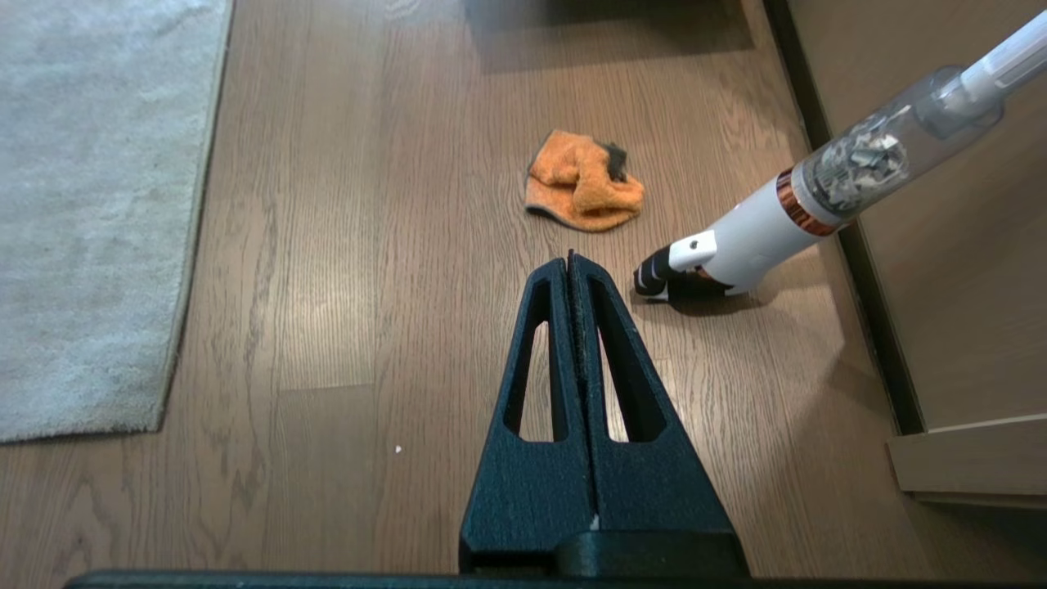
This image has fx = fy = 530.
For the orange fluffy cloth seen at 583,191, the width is 11.9 cm.
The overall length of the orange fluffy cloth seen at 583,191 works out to 16.7 cm.
